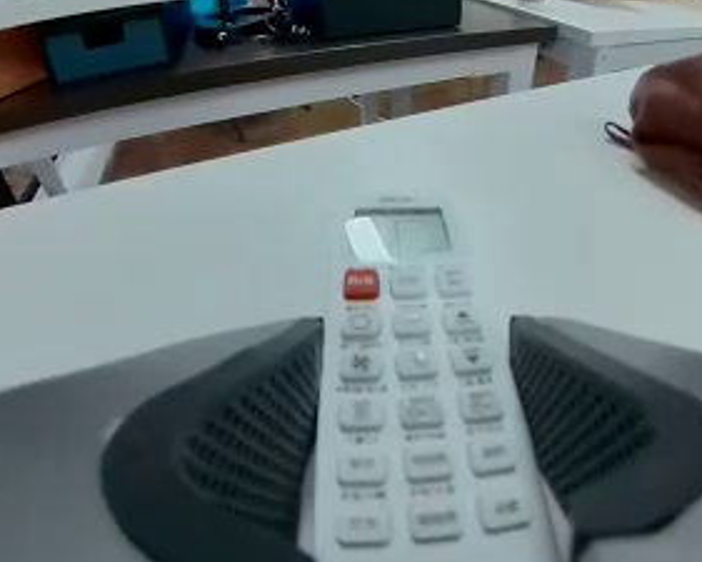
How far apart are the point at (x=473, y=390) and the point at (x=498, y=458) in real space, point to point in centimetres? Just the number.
1.7

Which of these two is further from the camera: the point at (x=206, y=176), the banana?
not visible

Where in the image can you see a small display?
(x=398, y=238)

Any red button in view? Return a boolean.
true

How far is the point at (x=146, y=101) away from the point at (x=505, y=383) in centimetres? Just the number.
41.0

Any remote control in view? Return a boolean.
true

